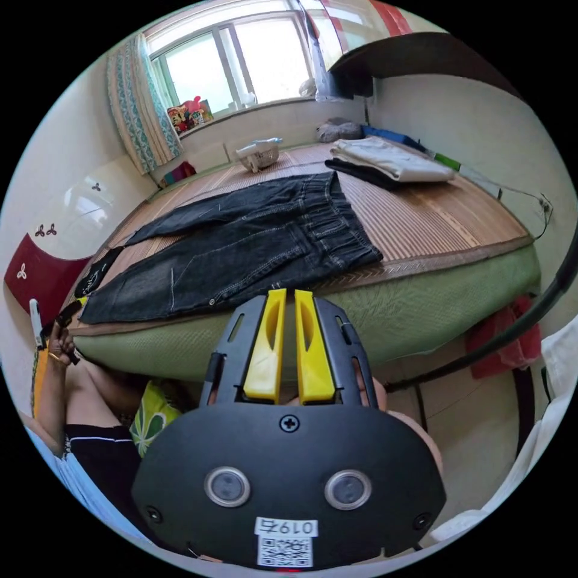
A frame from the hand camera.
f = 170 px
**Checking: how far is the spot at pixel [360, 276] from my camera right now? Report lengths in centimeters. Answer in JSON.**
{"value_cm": 25.0}

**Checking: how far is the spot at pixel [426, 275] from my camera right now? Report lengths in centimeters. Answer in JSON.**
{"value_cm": 23.2}

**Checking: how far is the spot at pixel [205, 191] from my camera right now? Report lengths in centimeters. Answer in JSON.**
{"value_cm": 76.5}

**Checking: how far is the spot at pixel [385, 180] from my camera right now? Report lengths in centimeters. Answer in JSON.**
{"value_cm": 39.8}

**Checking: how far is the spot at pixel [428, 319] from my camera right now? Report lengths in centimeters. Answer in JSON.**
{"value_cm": 23.4}

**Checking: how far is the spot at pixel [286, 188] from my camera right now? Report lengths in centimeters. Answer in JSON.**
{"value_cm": 44.4}

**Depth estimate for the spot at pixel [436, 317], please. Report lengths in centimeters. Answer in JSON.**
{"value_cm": 23.1}

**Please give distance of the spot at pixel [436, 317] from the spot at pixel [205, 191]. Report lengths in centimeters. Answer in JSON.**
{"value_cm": 108.3}

